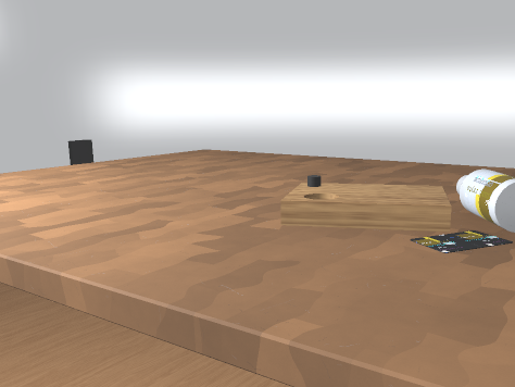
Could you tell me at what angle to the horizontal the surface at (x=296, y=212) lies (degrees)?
90
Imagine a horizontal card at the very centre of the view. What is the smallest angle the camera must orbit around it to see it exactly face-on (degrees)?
80
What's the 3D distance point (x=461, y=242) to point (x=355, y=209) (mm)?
118
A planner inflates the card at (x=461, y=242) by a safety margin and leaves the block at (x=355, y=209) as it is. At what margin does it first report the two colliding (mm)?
7
